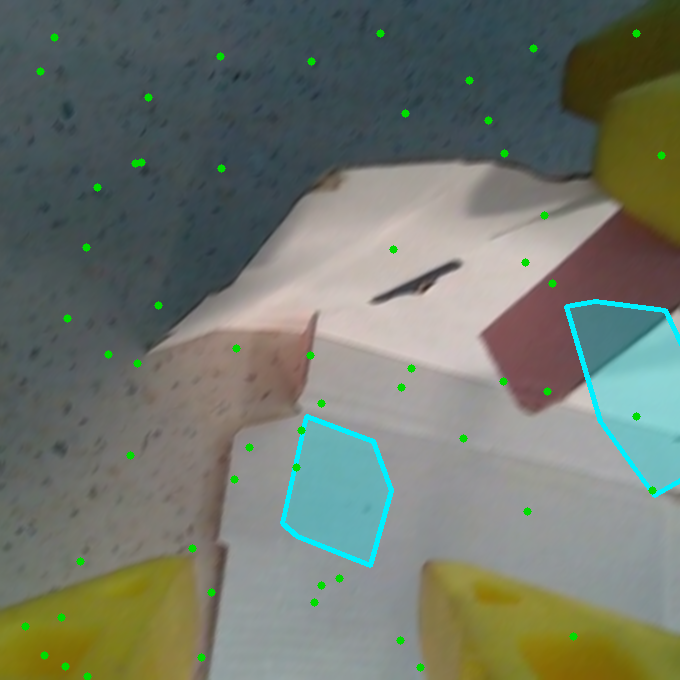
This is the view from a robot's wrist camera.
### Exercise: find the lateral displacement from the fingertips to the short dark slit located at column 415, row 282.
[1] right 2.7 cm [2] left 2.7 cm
1

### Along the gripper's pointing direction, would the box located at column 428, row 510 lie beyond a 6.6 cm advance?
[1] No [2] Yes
2

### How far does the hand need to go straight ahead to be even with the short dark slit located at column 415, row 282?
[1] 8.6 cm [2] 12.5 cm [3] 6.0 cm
1

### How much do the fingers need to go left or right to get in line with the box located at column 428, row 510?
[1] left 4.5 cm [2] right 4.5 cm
2

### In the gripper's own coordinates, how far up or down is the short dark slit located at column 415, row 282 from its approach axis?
up 1.7 cm

